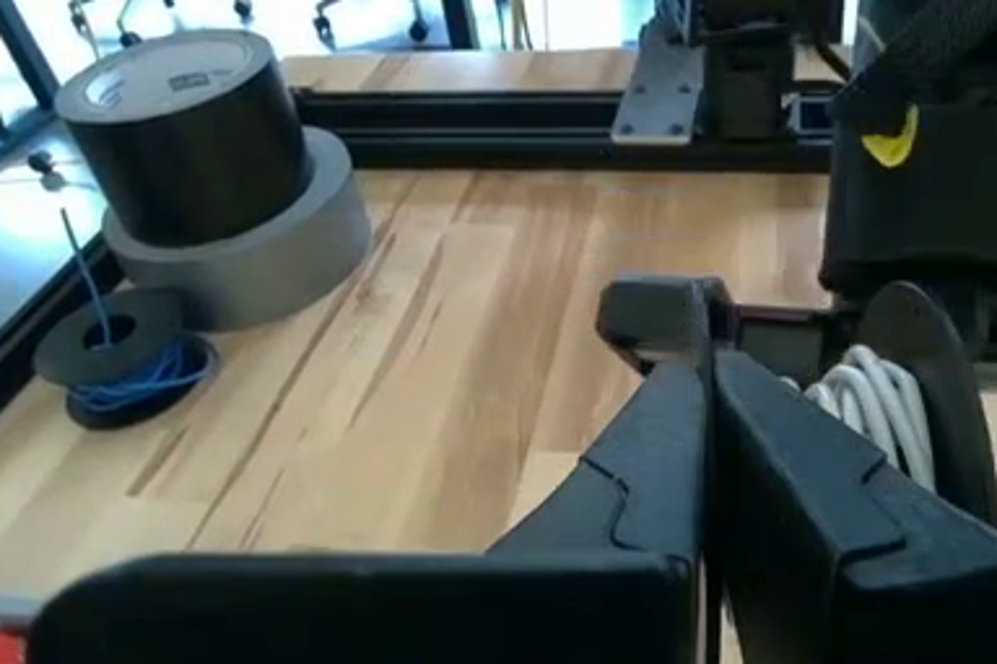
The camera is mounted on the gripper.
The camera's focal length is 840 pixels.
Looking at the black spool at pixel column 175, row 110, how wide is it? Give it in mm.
100 millimeters
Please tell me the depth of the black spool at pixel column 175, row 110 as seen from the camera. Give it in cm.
39.0 centimeters
